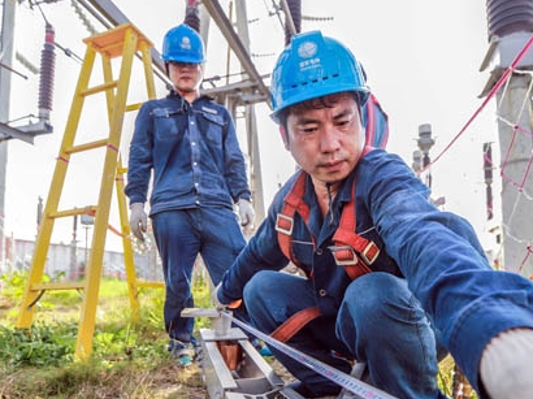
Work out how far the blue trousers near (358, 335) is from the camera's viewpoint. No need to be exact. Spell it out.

one hundred twelve centimetres

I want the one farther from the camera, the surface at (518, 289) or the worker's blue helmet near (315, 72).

the worker's blue helmet near (315, 72)

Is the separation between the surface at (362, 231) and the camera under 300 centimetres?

yes

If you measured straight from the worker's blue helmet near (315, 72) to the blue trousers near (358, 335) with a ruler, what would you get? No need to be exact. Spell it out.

fifty-nine centimetres

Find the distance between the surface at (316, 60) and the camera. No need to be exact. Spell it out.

one hundred eleven centimetres

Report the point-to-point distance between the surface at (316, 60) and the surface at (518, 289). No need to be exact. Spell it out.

seventy-three centimetres

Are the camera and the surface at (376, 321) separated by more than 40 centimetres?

yes

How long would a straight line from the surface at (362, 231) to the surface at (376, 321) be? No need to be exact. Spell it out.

twenty centimetres

